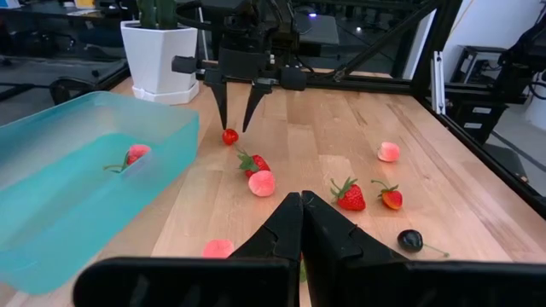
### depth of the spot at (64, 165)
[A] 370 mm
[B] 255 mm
[A] 370 mm

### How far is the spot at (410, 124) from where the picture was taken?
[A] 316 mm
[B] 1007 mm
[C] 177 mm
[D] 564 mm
[D] 564 mm

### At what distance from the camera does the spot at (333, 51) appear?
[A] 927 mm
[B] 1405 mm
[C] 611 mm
[A] 927 mm

